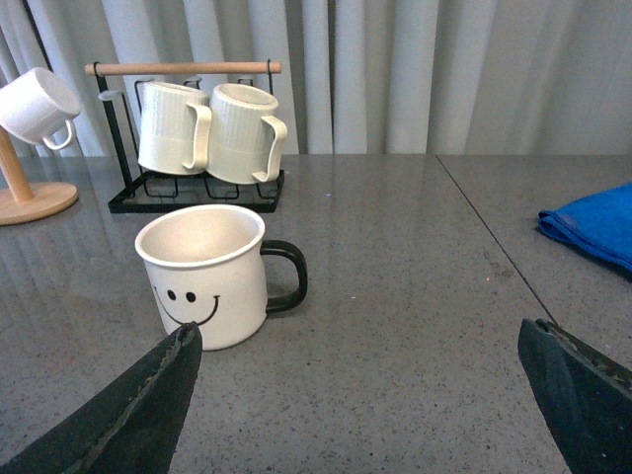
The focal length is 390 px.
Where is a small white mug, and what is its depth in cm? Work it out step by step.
Pixel: (247, 140)
Edges: (244, 184), (251, 87)
Span in the image = √((251 − 244)² + (184 − 87)²) = 97 px
Real span ≈ 11.8 cm
Distance = focal length × real span ÷ span in the image = 390 × 11.8 ÷ 97 = 47.4 cm
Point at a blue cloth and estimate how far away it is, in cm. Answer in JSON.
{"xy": [595, 222], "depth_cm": 43.9}
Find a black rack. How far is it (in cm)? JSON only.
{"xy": [154, 192], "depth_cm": 59.4}
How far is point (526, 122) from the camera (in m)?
0.736
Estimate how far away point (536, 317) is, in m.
0.340
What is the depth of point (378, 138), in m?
0.765
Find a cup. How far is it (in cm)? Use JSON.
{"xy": [200, 252], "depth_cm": 35.1}
